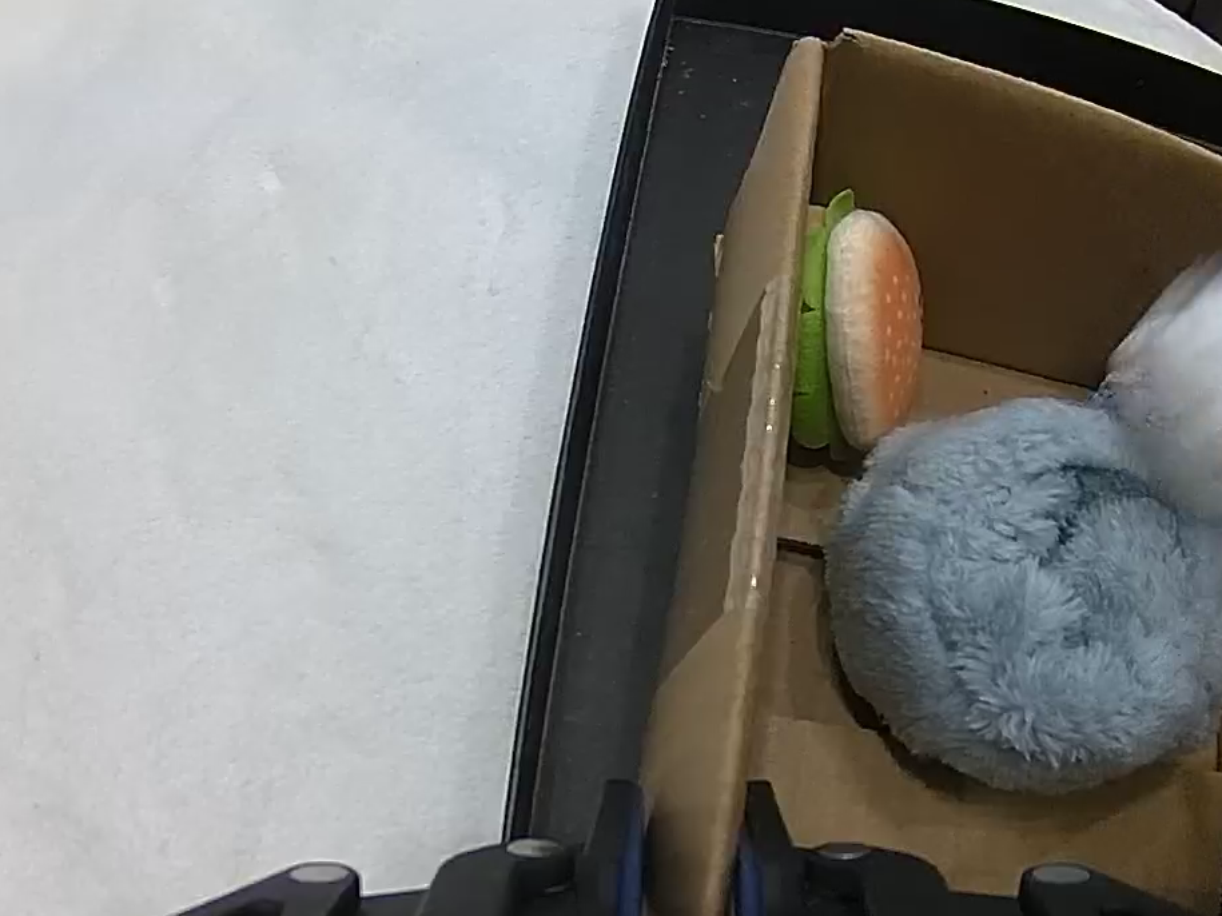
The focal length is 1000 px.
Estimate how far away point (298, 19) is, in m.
0.300
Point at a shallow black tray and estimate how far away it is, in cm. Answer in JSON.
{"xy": [684, 107], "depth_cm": 29.8}
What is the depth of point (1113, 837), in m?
0.211
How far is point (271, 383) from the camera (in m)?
0.241
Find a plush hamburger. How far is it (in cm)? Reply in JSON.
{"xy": [862, 313], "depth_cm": 19.9}
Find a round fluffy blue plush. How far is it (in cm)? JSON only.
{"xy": [1033, 620], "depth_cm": 17.3}
